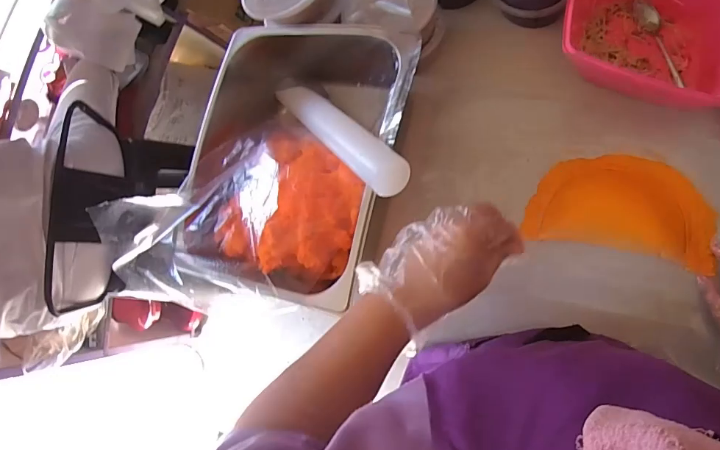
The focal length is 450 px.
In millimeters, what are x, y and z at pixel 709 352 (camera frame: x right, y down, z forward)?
(417, 141, 409)

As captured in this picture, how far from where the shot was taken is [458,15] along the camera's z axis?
59.8 cm

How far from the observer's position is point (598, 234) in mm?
503

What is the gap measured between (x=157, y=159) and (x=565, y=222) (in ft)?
2.503

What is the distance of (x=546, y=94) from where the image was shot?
552 mm

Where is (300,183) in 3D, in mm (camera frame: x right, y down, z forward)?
(-66, -47, 494)

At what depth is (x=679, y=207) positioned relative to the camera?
1.535 ft

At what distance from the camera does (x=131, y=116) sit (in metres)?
1.206

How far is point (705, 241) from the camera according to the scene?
0.447 meters

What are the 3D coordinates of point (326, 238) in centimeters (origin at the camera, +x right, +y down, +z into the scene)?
(-3.6, 1.3, 49.1)

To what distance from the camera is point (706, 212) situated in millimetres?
451

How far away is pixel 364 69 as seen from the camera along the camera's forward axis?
541 millimetres

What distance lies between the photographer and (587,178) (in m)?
0.521
